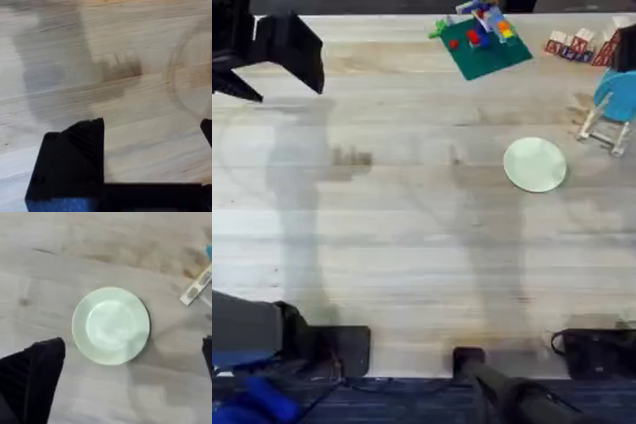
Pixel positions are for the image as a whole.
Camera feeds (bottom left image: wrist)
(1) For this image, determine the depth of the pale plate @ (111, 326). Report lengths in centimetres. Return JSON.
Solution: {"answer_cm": 44.4}
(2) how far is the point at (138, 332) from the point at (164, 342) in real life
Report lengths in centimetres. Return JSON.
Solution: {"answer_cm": 4.0}
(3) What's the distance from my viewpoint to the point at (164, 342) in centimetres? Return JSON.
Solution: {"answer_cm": 43.2}
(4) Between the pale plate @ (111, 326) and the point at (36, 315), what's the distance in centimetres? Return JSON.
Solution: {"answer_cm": 11.8}
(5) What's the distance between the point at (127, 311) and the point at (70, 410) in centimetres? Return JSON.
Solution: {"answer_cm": 17.0}
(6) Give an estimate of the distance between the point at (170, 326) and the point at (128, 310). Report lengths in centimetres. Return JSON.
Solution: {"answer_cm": 6.5}
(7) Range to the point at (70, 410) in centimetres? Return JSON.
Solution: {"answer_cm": 45.5}
